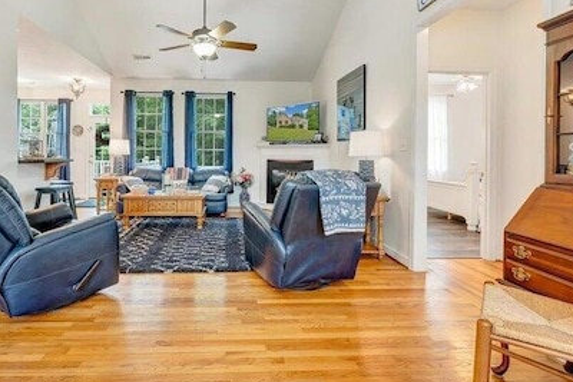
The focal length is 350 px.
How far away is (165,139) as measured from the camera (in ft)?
23.1

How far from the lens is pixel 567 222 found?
180cm

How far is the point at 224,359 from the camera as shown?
199 centimetres

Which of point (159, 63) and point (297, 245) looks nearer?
point (297, 245)

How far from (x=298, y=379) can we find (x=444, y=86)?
22.4 ft

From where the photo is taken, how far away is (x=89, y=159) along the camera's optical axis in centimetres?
760

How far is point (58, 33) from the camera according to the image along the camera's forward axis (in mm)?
4259

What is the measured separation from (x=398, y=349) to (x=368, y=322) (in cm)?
33

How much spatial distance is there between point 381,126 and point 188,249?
2619 millimetres

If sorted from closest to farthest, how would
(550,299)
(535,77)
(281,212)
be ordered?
(550,299)
(281,212)
(535,77)

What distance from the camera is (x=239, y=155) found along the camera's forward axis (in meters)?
7.46

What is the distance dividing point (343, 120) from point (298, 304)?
3.47m

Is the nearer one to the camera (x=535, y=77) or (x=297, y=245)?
(x=297, y=245)

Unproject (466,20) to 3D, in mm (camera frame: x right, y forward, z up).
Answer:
(1910, 3971, 1872)

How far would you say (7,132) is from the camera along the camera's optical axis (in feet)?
10.8

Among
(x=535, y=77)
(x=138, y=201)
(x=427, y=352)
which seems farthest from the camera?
(x=138, y=201)

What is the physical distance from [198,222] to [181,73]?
141 inches

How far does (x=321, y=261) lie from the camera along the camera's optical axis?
300cm

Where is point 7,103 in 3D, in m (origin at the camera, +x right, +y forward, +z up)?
(-2.93, 3.26, 0.91)

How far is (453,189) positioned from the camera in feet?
21.1

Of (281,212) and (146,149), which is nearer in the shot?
(281,212)

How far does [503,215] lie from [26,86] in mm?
8911

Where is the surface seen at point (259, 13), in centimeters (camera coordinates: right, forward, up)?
(-47, 556, 295)
